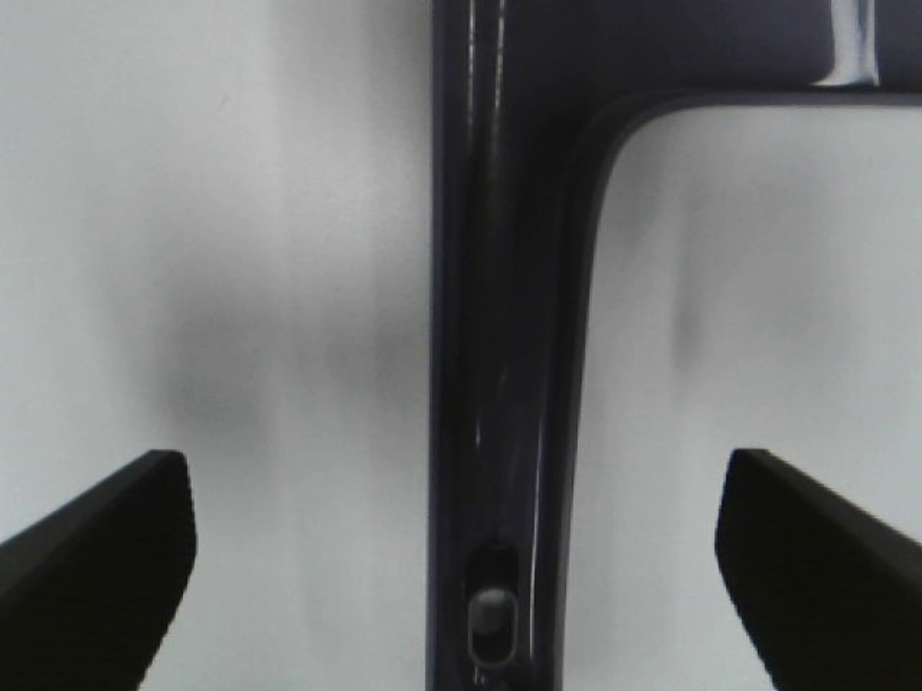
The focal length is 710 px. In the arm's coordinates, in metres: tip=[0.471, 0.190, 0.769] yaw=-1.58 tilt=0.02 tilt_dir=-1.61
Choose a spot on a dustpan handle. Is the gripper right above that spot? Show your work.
Dustpan handle: at (496, 362)
Where the gripper would land: (451, 389)
Error right in the picture ≈ 0.010 m
Error up in the picture ≈ 0.007 m
Picture right, in the arm's axes = (cos(yaw), sin(yaw)) = (cos(-1.58), sin(-1.58)) = (-0.009, -1.000)
Picture up, in the arm's axes = (-sin(yaw), cos(yaw)) = (1.000, -0.009)
Move = error right · picture right + error up · picture up = 0.010 · (-0.009, -1.000) + 0.007 · (1.000, -0.009) = (0.007, -0.010) m
Target = tip + move = (0.471, 0.190) + (0.007, -0.010) = (0.478, 0.180) m
Distance to move = √(0.007² + (-0.010)²) = 0.012 m
Lined up (within 0.02 m)? 0.012 < 0.02, so yes
